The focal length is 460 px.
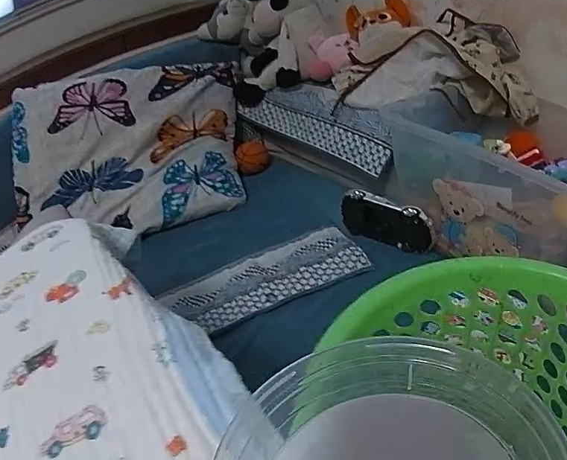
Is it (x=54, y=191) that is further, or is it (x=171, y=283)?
(x=54, y=191)

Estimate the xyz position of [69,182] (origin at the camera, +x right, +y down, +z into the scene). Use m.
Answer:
(-0.512, -0.140, 1.016)

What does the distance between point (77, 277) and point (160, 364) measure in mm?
160

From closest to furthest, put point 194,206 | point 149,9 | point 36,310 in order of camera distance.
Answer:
point 36,310
point 194,206
point 149,9

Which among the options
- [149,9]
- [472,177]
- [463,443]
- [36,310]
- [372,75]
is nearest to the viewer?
[463,443]

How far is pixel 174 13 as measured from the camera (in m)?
1.45

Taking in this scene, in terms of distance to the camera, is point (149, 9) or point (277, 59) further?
point (149, 9)

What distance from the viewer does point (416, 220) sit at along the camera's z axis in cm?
77.3

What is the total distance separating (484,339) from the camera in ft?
1.09

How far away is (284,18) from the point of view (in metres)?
1.13

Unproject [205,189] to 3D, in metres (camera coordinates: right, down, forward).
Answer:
(-0.181, -0.098, 1.052)

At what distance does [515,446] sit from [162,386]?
0.764 ft

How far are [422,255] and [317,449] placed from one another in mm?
739

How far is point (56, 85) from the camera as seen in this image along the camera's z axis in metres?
1.02

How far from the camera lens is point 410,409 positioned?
0.10 meters

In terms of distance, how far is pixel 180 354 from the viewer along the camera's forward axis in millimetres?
295

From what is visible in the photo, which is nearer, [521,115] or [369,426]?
[369,426]

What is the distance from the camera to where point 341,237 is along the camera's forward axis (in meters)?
0.89

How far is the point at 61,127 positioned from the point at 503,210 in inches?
38.15

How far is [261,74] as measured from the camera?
1.21 m

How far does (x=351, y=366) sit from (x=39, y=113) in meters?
1.14

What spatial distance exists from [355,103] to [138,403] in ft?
2.70

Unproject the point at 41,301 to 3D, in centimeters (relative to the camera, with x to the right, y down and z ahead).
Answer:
(-22.7, 4.9, 38.1)
